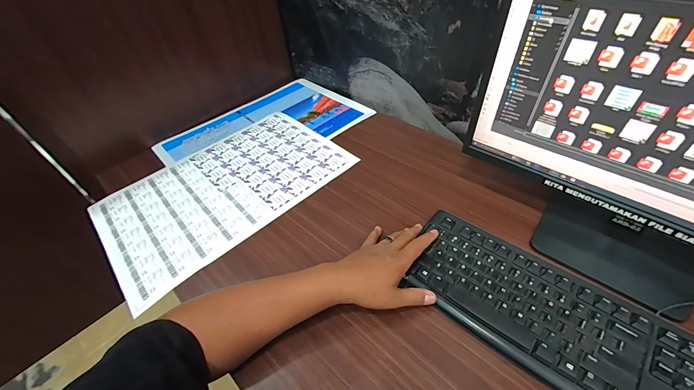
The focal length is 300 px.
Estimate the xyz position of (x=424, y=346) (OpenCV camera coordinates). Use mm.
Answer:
(98, 192, 379)

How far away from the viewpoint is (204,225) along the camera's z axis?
21.93 inches

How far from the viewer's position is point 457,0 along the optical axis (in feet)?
1.713

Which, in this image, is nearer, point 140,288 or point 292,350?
point 292,350

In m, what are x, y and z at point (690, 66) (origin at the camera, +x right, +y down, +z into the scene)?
(0.336, -0.126, 0.292)

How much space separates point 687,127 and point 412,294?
1.152 ft

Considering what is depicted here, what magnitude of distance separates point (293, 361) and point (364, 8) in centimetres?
69.4

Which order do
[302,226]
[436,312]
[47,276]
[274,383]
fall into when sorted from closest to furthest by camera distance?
1. [274,383]
2. [436,312]
3. [302,226]
4. [47,276]

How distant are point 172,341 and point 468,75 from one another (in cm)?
64.3

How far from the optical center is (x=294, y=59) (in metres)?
0.950

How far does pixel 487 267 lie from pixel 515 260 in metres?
0.043

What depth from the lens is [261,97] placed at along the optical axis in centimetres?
91.1

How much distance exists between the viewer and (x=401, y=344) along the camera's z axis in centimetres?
38.5

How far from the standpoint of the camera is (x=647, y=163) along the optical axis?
35.6cm

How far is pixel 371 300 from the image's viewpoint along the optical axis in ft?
1.238

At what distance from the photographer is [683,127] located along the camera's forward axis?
0.319 meters

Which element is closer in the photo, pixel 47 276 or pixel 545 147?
pixel 545 147

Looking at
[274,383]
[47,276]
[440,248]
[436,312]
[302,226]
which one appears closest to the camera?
[274,383]

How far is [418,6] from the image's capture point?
57.5cm

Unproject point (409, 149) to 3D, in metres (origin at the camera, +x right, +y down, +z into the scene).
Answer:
(0.139, -0.101, 0.669)

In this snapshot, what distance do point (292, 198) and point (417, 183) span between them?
252 millimetres

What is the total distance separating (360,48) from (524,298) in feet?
2.097

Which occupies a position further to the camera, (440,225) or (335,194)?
(335,194)
